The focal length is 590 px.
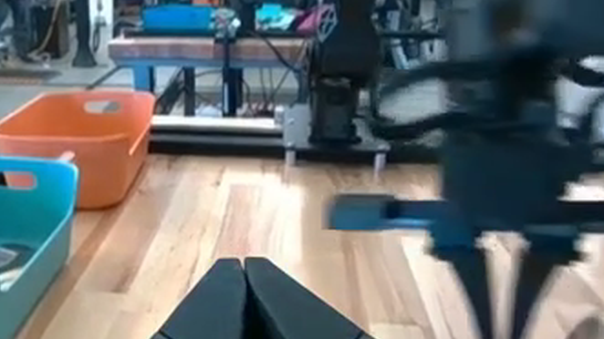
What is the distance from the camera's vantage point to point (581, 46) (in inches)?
10.47

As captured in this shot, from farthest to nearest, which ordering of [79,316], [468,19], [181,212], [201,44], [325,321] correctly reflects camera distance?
[201,44], [181,212], [79,316], [468,19], [325,321]

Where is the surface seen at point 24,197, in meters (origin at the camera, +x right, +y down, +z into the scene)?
(-0.237, 0.024, 0.476)

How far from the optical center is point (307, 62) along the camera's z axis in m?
0.763

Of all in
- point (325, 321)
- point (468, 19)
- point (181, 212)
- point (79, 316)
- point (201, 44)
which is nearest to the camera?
point (325, 321)

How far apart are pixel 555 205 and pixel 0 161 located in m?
0.409

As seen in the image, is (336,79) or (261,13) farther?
(261,13)

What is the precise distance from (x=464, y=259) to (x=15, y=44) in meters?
5.859

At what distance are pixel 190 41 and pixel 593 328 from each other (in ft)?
4.957

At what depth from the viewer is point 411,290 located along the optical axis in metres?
0.476

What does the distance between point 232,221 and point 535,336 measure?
10.72 inches

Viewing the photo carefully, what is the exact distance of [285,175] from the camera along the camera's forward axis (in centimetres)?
69.7

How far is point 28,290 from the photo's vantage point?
376 millimetres

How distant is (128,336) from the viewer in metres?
0.389

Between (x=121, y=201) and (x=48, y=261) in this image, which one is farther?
(x=121, y=201)

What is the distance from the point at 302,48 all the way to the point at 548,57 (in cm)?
148.7

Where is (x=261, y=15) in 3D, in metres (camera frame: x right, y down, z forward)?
(-0.132, -0.486, 1.883)

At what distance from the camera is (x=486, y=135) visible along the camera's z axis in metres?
0.331

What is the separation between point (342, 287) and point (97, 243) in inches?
8.53

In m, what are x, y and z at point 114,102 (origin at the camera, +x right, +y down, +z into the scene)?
(-0.239, -0.085, 0.727)

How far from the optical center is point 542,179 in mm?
325

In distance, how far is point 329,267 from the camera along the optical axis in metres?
0.501

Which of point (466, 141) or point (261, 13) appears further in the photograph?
point (261, 13)
